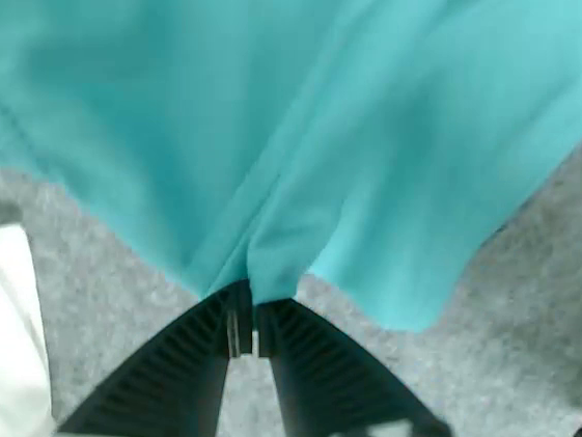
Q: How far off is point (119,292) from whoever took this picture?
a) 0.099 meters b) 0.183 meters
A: b) 0.183 meters
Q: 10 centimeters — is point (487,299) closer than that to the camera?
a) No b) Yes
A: a) No
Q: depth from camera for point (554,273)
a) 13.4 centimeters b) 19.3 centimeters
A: b) 19.3 centimeters
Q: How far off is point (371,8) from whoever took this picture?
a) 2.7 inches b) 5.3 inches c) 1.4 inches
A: b) 5.3 inches
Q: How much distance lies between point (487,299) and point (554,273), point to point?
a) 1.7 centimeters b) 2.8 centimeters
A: b) 2.8 centimeters
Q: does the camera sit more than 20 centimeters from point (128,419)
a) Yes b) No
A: b) No
